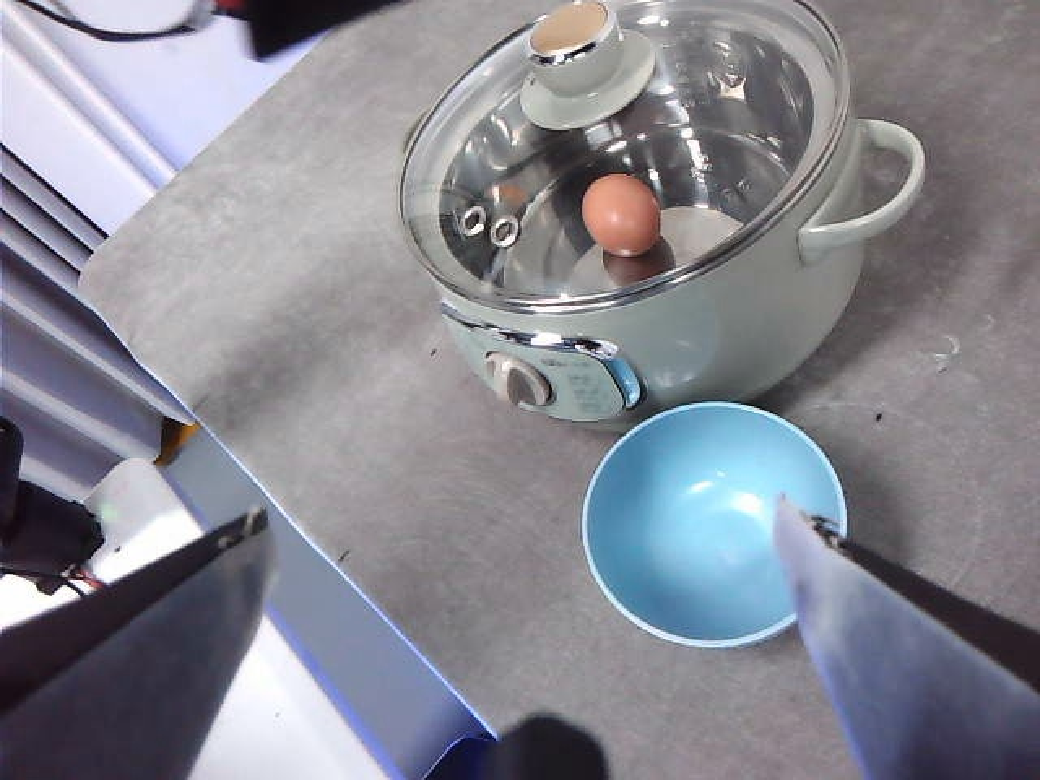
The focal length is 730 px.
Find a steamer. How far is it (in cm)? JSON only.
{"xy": [715, 325], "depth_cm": 34.1}
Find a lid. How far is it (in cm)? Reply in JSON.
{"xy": [715, 132], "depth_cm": 44.9}
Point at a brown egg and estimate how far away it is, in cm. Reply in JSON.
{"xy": [621, 213], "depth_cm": 42.2}
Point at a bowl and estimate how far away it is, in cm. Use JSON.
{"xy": [650, 561], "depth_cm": 37.9}
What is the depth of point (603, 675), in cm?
37.1
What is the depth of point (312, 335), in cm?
59.0
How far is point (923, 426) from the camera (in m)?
0.38
